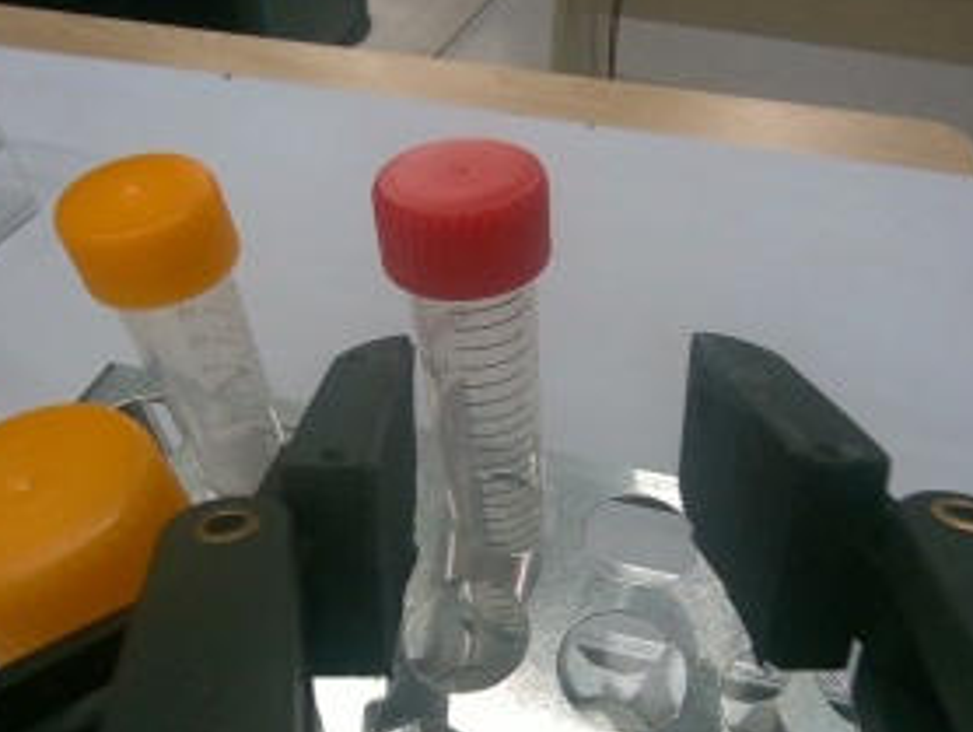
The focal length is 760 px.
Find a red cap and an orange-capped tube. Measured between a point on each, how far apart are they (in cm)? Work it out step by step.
Red cap: pixel (463, 187), depth ≈ 8.6 cm
Orange-capped tube: pixel (36, 516), depth ≈ 5.9 cm
Difference in the image plane ≈ 4.6 cm
Depth difference = 8.6 − 5.9 = 2.7 cm
Straight-line distance = √(difference in the image plane² + depth difference²) = √(4.6² + 2.7²) = 5.3 cm
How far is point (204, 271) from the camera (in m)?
0.099
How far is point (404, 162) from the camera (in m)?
0.091
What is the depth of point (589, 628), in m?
0.113
